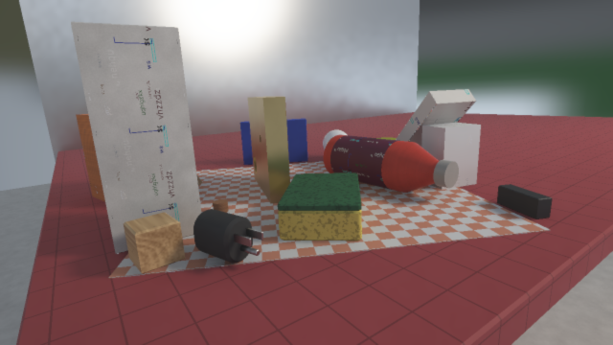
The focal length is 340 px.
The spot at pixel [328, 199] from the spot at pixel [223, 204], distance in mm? 134
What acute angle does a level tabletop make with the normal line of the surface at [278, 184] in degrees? 0
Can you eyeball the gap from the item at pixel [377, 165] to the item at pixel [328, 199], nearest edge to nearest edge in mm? 38
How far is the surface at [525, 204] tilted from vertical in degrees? 0
